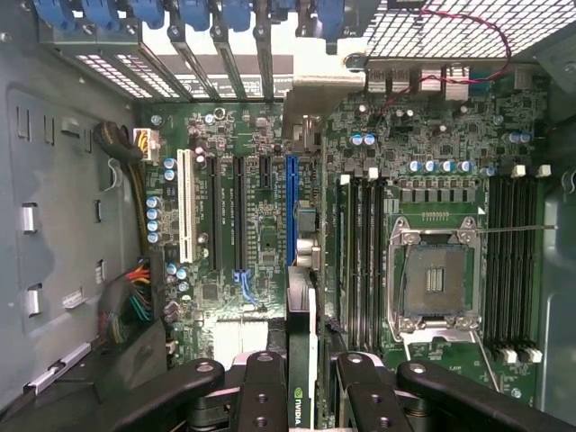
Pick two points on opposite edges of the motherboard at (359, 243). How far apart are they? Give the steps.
True span ~ 31.5 cm
Endpoints: (151, 248), (541, 240)
Span in the image = sqrt((541 - 151)**2 + (248 - 240)**2) = 390 px
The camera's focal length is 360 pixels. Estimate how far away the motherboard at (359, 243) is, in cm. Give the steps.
Distance = focal length * true span / span in the image = 360 * 31.5 / 390 = 29.1 cm
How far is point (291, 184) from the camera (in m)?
0.28
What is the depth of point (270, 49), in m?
0.18
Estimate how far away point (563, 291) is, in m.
0.27
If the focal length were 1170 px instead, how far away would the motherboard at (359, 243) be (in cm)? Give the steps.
Distance = focal length * true span / span in the image = 1170 * 31.5 / 390 = 94.5 cm
